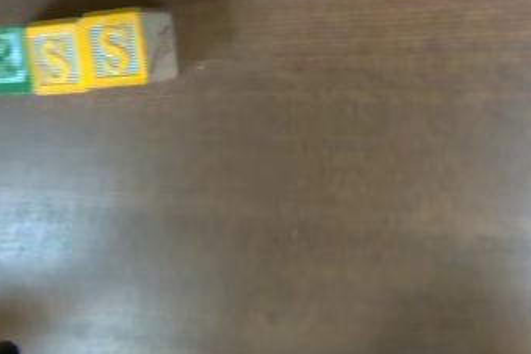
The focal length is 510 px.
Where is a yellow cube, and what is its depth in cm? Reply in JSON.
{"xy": [58, 47], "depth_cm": 23.0}
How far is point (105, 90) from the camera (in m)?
0.264
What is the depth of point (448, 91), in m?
0.216
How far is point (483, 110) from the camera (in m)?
0.214
